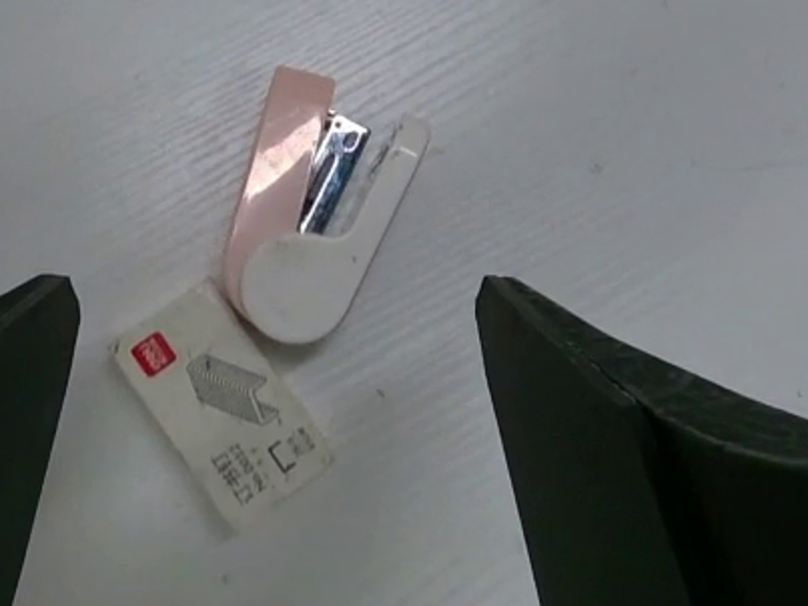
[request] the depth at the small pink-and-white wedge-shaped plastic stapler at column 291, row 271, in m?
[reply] 0.181 m
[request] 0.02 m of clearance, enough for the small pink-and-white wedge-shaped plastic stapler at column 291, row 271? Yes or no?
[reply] No
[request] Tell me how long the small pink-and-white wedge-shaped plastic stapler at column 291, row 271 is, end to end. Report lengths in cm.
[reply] 5.5 cm
